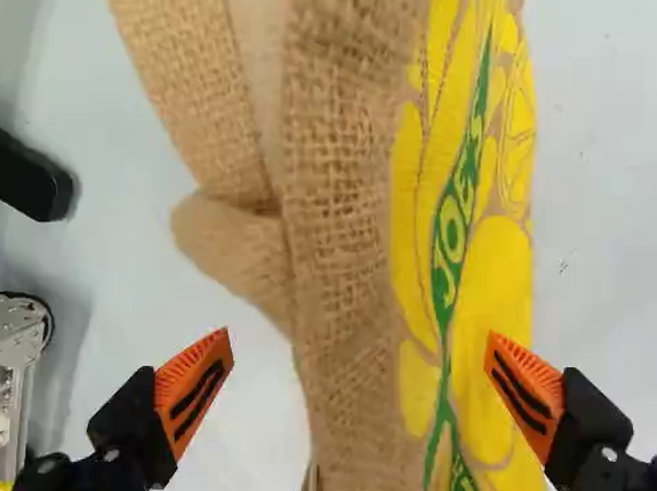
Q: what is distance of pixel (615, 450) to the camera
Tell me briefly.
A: 9.5 centimetres from the camera.
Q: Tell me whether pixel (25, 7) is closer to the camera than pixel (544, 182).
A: no
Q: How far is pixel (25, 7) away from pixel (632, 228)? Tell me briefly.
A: About 64.9 centimetres.
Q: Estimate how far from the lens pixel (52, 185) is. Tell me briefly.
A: That's 38.2 centimetres.
